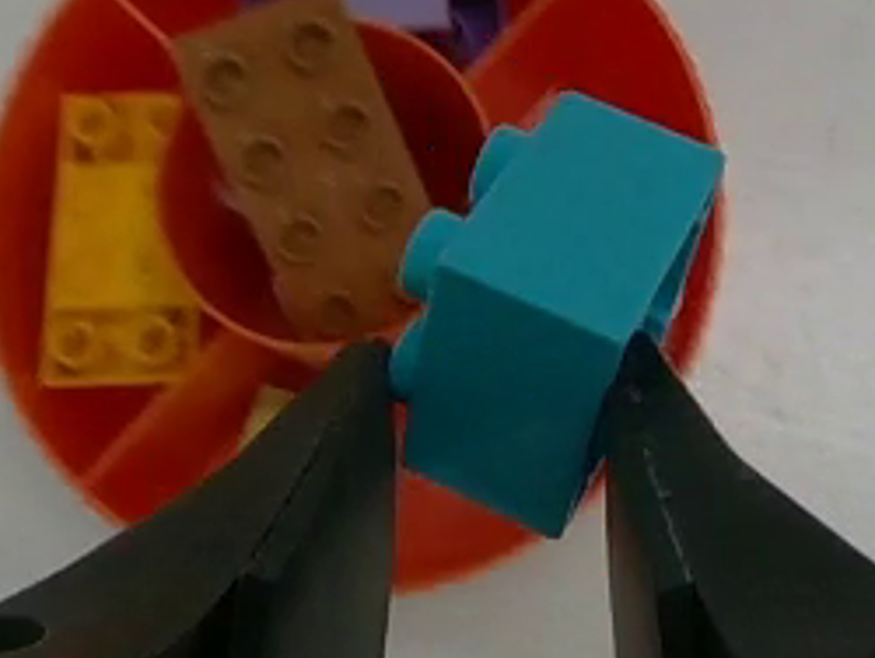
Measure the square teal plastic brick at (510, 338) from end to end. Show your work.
Real size ≈ 4.3 cm
Edge pixels: (440, 479), (623, 113)
Size in the image = √((623 − 440)² + (479 − 113)²) = 409 px
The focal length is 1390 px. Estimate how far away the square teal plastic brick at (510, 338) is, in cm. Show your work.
Depth = focal length × real size / size in the image = 1390 × 4.3 / 409 = 14.6 cm
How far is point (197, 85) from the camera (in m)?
0.24
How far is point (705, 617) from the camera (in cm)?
7.5
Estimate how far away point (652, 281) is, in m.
0.14
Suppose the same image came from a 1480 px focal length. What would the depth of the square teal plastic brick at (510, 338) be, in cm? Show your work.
Depth = focal length × real size / size in the image = 1480 × 4.3 / 409 = 15.6 cm
